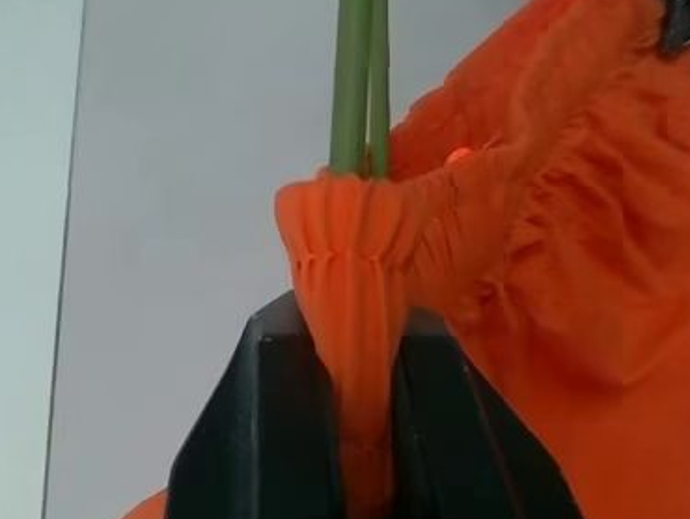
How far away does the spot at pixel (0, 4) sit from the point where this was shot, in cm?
I'd estimate 41.9 cm.
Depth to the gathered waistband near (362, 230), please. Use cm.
It's roughly 7.6 cm from the lens.
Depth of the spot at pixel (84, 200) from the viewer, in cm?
Approximately 33.8 cm.
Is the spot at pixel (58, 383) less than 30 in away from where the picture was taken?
Yes.
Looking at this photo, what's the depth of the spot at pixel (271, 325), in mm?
Somewhere near 75 mm.
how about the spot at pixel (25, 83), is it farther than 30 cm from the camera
Yes.
